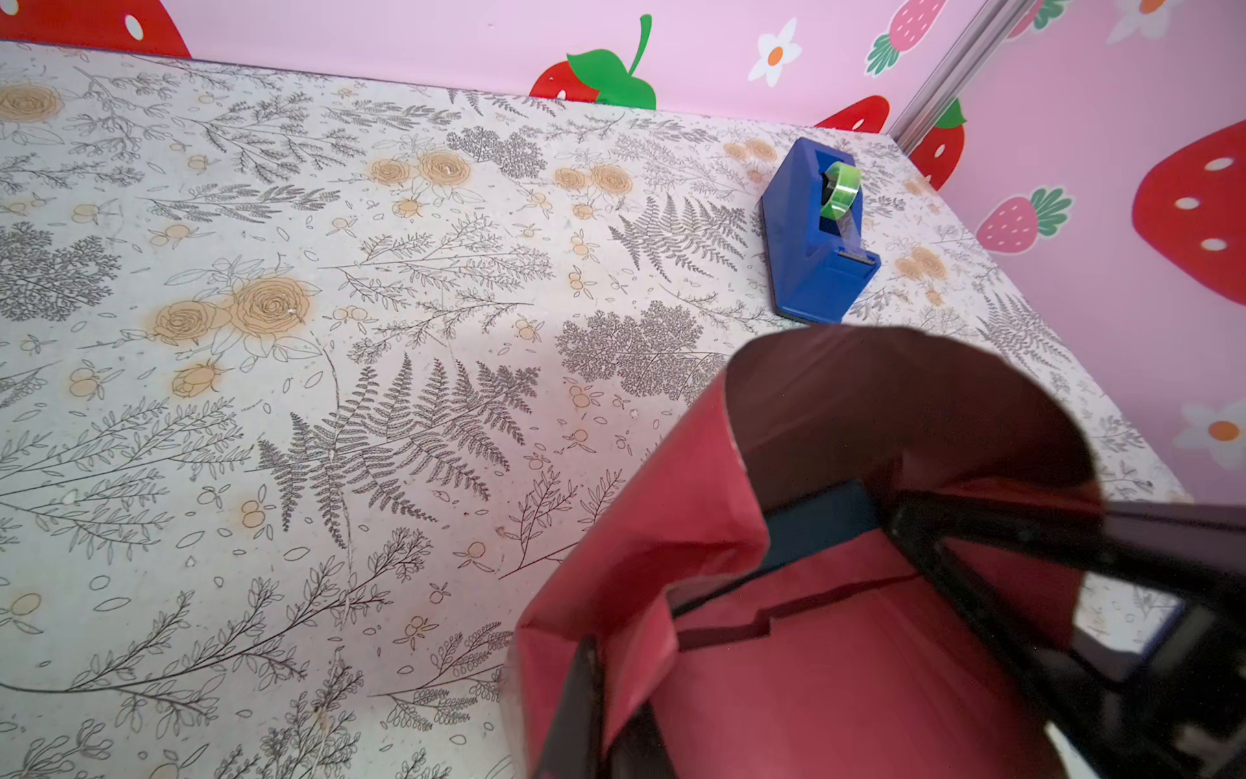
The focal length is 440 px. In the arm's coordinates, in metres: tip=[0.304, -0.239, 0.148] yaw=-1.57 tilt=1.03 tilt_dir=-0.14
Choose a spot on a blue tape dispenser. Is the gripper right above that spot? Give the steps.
Blue tape dispenser: pixel (824, 269)
Going straight down, the gripper lands at: (530, 681)
Error right in the picture ≈ 0.199 m
Error up in the picture ≈ 0.258 m
Picture right, in the arm's axes = (cos(yaw), sin(yaw)) = (cos(-1.57), sin(-1.57)) = (0.001, -1.000)
Picture up, in the arm's axes = (-sin(yaw), cos(yaw)) = (1.000, 0.001)
Move = error right · picture right + error up · picture up = 0.199 · (0.001, -1.000) + 0.258 · (1.000, 0.001) = (0.258, -0.199) m
Target = tip + move = (0.304, -0.239) + (0.258, -0.199) = (0.562, -0.438) m
Length of the move = √(0.258² + (-0.199)²) = 0.326 m
Lined up (within 0.02 m)? 0.326 ≥ 0.02, so no
